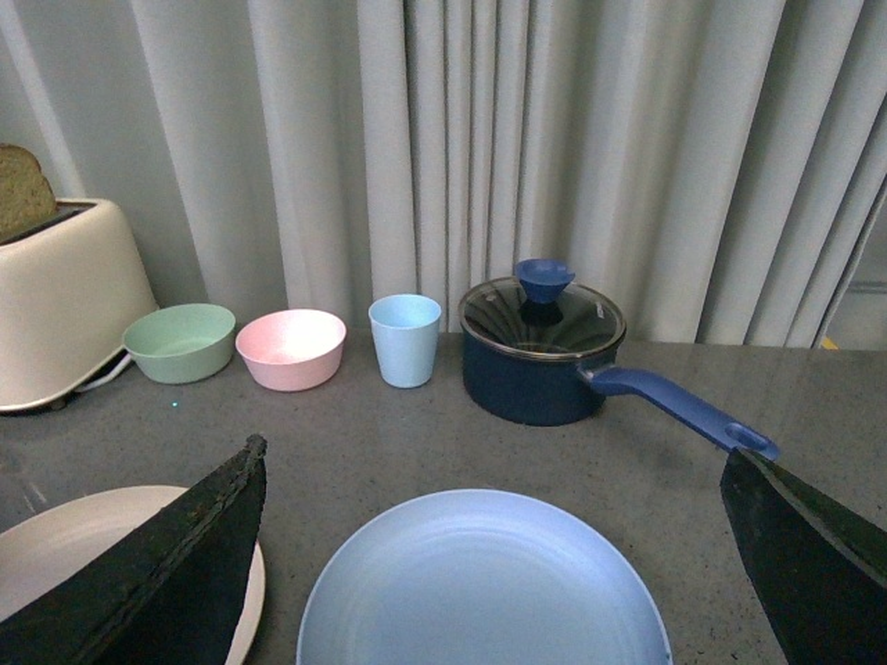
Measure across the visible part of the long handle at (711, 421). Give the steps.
Actual span ≈ 16.8 cm
Edges: (592, 367), (777, 451)
Span in the image = √((777 - 592)² + (451 - 367)²) = 203 px
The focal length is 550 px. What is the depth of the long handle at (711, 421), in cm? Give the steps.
Depth = focal length × actual span / span in the image = 550 × 16.8 / 203 = 45.5 cm
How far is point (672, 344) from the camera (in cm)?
68.5
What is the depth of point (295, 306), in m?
0.689
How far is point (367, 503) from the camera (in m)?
0.455
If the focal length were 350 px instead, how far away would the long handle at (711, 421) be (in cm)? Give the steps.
Depth = focal length × actual span / span in the image = 350 × 16.8 / 203 = 29.0 cm
